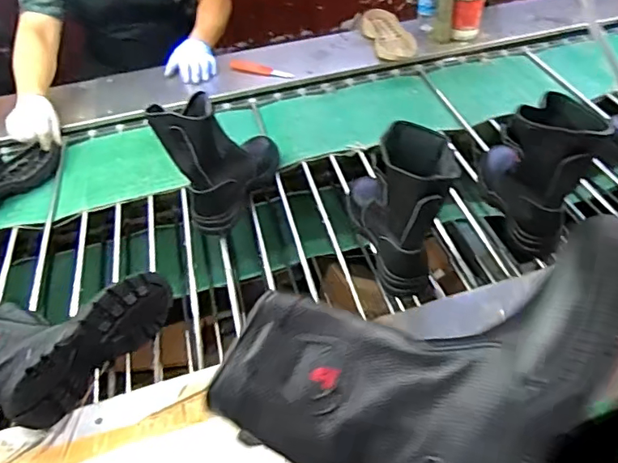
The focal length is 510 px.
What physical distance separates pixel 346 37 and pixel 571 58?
0.703m

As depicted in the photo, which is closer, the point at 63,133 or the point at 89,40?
the point at 63,133

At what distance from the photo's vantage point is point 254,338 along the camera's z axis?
0.431m

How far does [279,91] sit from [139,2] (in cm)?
56.7

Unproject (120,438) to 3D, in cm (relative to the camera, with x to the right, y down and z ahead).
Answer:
(-26.1, 28.8, 72.6)

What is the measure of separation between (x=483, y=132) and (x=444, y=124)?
4.61 inches

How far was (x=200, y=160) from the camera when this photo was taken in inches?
36.29

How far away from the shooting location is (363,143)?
1.214 meters

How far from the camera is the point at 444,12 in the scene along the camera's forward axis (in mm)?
1443

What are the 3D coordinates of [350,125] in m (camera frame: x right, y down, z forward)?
(0.105, -0.267, 1.263)

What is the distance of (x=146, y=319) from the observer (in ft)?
2.845

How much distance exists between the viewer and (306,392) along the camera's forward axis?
0.412 meters

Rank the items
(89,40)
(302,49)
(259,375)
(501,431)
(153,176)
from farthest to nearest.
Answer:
(89,40) > (302,49) > (153,176) > (259,375) > (501,431)

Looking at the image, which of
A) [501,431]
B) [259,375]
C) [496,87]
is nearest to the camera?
[501,431]

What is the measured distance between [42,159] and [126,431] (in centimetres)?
77.2

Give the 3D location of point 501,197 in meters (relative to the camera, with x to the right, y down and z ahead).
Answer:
(0.388, -0.068, 0.988)

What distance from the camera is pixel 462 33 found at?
147.6 cm

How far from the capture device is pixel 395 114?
4.136ft

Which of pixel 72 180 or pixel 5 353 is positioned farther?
pixel 72 180

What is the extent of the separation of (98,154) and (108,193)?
0.178m

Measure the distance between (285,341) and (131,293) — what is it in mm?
489

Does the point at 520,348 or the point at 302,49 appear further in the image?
the point at 302,49

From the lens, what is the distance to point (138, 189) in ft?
3.846
